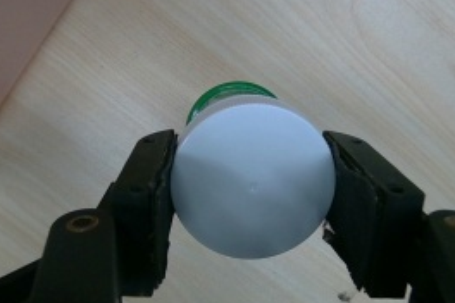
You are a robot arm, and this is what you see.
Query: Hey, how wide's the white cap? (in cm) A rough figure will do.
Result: ~4 centimeters.
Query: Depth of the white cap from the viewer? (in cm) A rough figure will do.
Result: ~9 centimeters.
